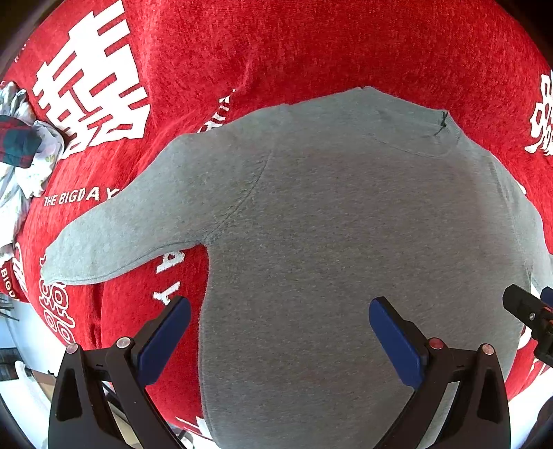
depth reading for the grey sweater at column 345, row 241 (millimeters): 170
measured depth of pixel column 171, row 186 (millimeters): 205
pixel column 347, row 63 depth (from camera) (millimeters): 168
direct distance pixel column 410, row 151–the red cloth at column 311, row 51 (millimeters): 154
